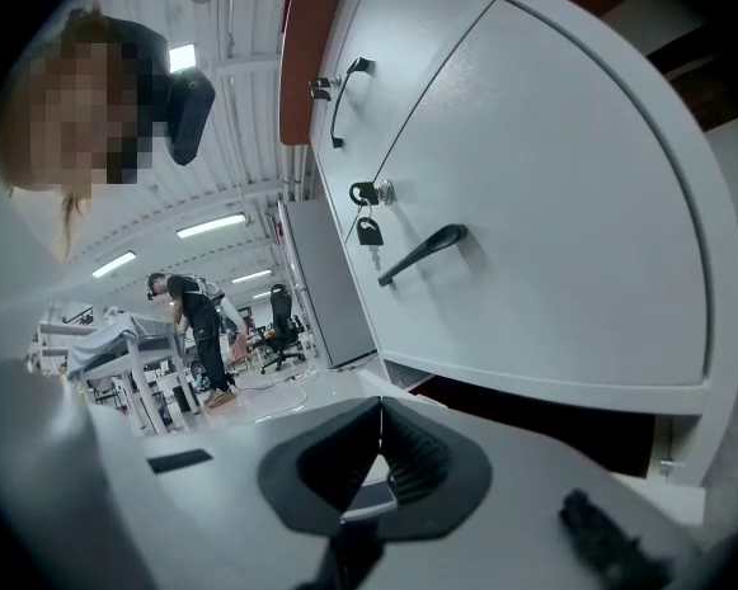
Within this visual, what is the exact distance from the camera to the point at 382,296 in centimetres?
21.9

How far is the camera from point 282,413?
2.804ft

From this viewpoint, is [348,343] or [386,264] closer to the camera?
[386,264]

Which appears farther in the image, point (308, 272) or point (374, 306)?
point (308, 272)

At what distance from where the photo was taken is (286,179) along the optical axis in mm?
2458

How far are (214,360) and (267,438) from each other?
192.6 cm

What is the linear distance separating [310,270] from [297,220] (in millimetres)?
483

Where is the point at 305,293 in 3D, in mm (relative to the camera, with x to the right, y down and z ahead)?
(-506, -12, 1496)

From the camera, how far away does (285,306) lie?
265.1 centimetres

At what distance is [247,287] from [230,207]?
5.927 ft

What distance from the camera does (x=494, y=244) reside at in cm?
8.1

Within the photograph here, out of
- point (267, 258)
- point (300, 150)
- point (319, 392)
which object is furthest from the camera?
point (267, 258)

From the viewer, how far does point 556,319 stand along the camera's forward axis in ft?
0.196

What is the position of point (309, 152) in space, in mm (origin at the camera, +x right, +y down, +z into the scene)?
(-804, -1878, 2183)

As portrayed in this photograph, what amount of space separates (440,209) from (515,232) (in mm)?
49

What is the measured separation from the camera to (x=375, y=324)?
272 mm

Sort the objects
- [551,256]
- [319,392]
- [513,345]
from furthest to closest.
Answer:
[319,392] → [513,345] → [551,256]

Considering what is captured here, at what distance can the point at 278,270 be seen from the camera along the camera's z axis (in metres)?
4.264

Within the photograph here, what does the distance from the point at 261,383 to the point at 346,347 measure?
1.109 meters

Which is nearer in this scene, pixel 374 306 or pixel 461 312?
pixel 461 312

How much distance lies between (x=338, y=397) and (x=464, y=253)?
95.7cm

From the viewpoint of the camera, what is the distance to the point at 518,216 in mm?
66

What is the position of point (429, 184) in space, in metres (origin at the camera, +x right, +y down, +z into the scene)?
(0.037, -0.070, 0.108)
